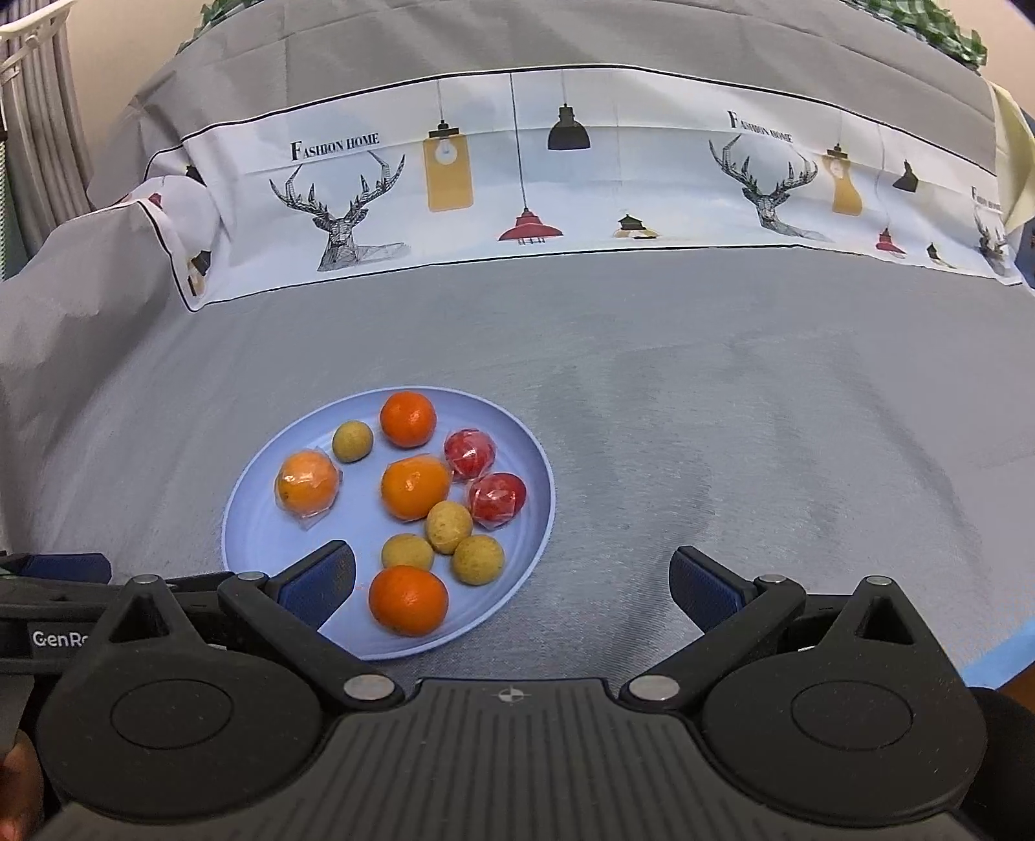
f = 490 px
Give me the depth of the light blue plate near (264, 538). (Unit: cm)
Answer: Roughly 27.1 centimetres.
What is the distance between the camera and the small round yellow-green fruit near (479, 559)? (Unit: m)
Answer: Close to 0.237 metres.
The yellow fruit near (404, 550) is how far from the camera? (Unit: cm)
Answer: About 24.2 centimetres.
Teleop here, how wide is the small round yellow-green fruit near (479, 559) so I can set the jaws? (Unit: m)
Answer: About 0.027 metres across.
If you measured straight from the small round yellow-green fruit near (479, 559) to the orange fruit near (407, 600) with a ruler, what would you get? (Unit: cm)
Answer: 4.5 centimetres
